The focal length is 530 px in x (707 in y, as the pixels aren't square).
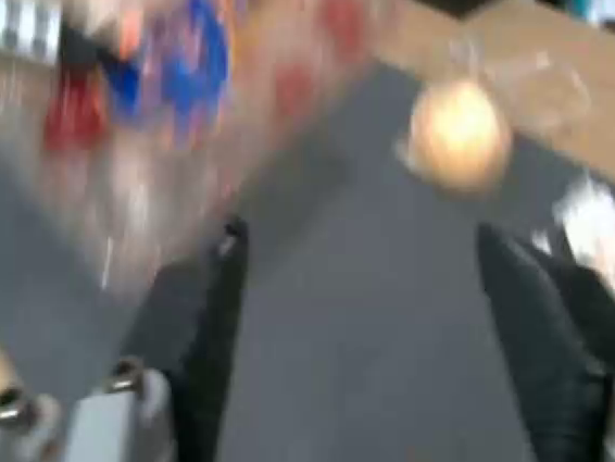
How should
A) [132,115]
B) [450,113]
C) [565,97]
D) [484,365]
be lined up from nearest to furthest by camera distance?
[132,115] → [484,365] → [450,113] → [565,97]

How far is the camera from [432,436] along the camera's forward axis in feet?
0.907

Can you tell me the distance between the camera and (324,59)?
280 mm

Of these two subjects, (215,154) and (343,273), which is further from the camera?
(343,273)

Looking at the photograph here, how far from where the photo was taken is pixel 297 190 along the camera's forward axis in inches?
16.17

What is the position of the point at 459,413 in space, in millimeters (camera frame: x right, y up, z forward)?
(84, -76, 284)

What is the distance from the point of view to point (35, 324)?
13.31 inches

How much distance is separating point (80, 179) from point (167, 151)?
0.132 ft

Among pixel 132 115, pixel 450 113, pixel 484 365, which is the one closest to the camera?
pixel 132 115

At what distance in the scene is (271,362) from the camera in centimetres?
31.0

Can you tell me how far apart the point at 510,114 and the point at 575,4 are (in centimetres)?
52.8

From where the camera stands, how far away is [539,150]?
43.9 cm

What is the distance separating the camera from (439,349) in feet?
1.022

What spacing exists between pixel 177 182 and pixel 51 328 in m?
0.146

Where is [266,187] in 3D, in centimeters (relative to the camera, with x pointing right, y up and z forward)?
(-3.1, 2.5, 41.6)

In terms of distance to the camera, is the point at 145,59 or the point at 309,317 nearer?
the point at 145,59

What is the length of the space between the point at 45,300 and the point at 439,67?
39.2 centimetres

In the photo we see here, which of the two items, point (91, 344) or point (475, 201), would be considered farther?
point (475, 201)

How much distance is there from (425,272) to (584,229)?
0.354 ft

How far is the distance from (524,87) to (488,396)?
0.998 ft

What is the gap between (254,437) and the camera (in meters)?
0.280

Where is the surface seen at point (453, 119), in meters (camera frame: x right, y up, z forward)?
(0.109, 0.062, 0.390)

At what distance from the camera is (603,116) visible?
47.6 cm
